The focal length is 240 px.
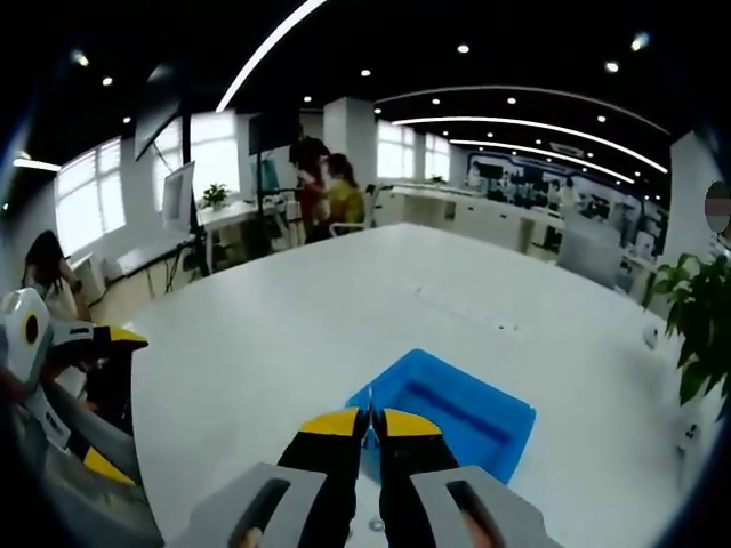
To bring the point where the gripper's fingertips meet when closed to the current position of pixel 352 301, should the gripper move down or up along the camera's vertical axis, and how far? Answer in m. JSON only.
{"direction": "up", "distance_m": 0.039}

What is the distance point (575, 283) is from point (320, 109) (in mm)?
4998

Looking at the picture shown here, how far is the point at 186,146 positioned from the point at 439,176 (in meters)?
6.003

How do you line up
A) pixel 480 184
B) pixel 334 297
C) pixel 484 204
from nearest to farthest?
pixel 334 297, pixel 484 204, pixel 480 184

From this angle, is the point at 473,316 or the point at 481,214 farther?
the point at 481,214

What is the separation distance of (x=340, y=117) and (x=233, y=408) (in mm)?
4345

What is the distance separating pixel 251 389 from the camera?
0.278 m

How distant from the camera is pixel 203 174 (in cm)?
313.8

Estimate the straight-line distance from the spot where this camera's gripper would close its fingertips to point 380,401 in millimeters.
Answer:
145

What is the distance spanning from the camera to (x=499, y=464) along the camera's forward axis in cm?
17.3

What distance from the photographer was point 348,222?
2.044 m

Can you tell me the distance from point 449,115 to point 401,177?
205.1 centimetres

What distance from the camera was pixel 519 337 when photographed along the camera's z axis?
0.372m

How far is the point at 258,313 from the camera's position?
0.444m

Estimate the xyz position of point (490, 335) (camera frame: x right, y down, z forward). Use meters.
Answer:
(0.216, 0.079, 0.385)

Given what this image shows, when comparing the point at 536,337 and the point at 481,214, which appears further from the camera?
the point at 481,214

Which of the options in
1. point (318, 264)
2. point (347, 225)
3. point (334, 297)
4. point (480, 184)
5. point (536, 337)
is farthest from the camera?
point (480, 184)

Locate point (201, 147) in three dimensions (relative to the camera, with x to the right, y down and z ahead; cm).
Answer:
(-289.9, -248.7, 288.6)

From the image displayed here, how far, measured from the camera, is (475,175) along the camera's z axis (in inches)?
188.52

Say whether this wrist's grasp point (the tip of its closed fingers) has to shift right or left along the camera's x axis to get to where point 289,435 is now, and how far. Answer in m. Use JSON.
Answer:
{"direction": "left", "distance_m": 0.092}

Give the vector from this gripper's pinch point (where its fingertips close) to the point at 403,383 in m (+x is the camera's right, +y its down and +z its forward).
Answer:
(0.040, 0.053, 0.157)

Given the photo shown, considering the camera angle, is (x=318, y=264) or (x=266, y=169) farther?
(x=266, y=169)

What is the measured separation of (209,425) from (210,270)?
1878 mm

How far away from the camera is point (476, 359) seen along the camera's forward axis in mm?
334

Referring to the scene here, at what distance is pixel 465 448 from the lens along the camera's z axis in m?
0.205

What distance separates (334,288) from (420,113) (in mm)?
5506

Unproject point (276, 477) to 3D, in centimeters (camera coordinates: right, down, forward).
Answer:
(-2.4, 5.0, 4.6)
